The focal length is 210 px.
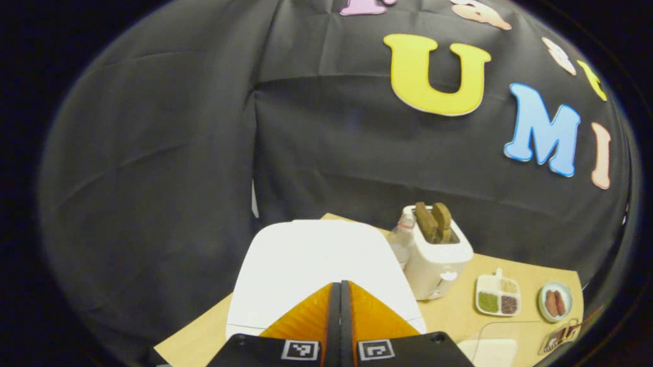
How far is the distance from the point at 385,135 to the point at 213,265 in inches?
36.64

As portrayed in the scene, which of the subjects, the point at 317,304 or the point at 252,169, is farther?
the point at 252,169

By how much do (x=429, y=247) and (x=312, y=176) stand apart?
1.795 ft

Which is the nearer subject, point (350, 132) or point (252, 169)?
point (350, 132)

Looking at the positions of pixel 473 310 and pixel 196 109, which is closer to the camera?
pixel 473 310

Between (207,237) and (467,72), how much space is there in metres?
1.19

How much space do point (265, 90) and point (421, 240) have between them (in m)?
0.84

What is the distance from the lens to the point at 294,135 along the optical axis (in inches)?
30.49

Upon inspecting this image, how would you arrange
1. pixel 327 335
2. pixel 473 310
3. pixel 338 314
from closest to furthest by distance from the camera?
pixel 327 335 < pixel 338 314 < pixel 473 310

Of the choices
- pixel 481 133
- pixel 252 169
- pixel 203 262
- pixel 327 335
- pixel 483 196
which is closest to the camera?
pixel 327 335

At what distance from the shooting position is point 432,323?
0.990 ft

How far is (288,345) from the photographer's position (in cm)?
6.0

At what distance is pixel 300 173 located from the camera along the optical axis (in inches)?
32.29

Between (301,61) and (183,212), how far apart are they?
0.78 metres

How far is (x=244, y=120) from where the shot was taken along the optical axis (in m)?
0.78

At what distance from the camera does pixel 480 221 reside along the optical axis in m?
0.58

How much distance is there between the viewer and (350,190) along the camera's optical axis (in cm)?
75.8

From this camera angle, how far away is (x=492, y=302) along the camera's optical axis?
0.31 metres

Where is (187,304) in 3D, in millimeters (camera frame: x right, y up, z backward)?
(-640, -585, -581)

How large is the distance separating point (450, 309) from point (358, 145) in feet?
2.11

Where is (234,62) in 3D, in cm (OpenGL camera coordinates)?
(-38.4, 57.0, -62.3)

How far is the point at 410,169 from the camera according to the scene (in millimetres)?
647

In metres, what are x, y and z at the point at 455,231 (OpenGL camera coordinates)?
(0.307, -0.126, -0.396)
